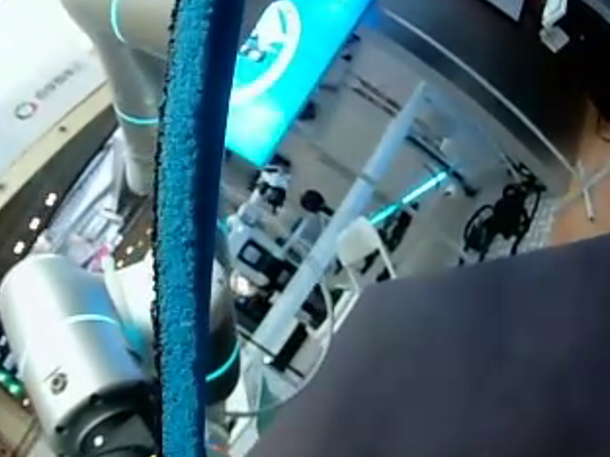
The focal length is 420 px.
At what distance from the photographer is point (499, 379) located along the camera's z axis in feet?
1.127

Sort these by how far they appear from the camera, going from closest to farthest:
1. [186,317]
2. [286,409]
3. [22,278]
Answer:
[186,317], [22,278], [286,409]

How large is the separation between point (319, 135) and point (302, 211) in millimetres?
1006

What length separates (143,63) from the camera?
0.391 metres

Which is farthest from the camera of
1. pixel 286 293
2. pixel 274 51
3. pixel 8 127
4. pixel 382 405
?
pixel 8 127

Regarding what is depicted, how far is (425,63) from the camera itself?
5.505ft

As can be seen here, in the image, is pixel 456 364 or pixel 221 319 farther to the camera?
pixel 456 364

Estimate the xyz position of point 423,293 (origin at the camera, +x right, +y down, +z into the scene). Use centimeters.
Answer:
(19.8, 10.0, 66.0)

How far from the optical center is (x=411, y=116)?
2493mm

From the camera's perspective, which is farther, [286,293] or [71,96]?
[71,96]

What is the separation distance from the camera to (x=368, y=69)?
10.806 feet

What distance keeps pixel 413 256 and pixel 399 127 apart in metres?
1.225

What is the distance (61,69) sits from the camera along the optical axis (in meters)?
5.914

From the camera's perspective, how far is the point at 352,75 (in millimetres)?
3470

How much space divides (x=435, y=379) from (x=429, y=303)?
0.584ft

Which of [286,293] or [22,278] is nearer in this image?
[22,278]

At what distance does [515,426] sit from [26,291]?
424 millimetres

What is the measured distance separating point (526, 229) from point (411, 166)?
213.6 centimetres

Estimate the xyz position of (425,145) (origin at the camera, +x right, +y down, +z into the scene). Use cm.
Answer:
(94.3, -64.4, 305.9)

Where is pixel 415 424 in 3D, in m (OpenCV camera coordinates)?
(0.135, 0.208, 0.416)

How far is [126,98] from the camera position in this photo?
43.2 centimetres

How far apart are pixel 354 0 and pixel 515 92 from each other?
742mm

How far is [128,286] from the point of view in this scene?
1.089 feet
